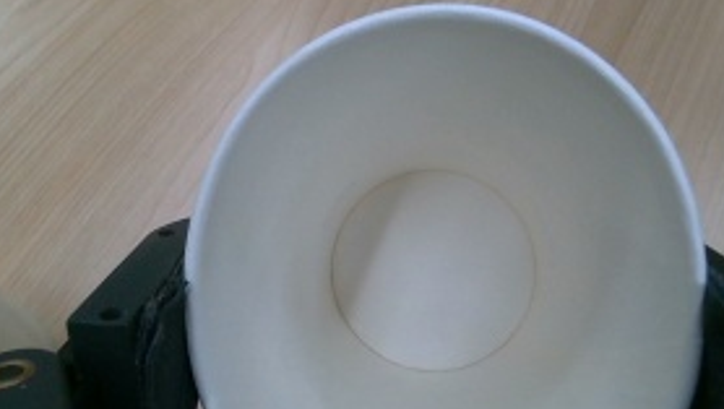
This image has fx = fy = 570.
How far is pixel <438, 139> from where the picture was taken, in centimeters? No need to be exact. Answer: About 11 cm from the camera.
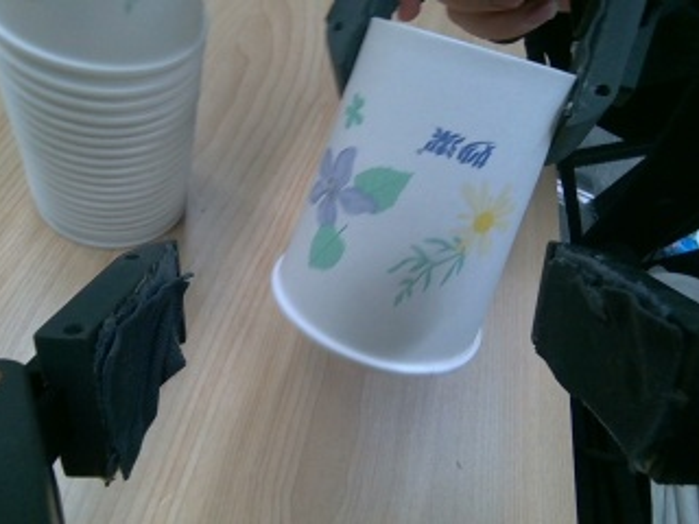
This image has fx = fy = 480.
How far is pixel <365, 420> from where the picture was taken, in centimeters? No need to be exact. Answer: About 22 cm from the camera.
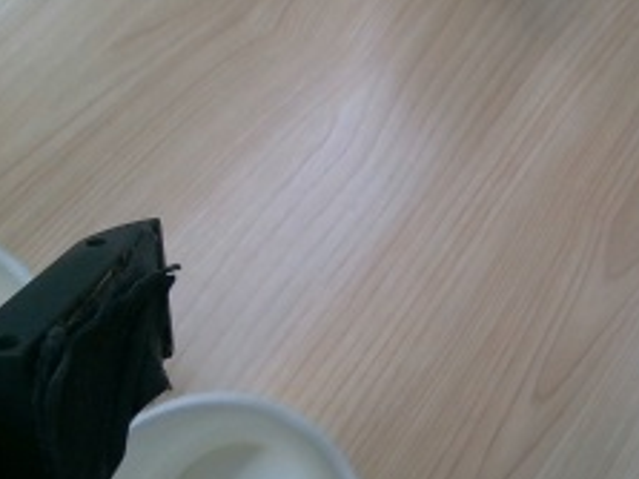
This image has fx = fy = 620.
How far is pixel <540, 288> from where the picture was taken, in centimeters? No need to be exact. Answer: About 24 cm from the camera.
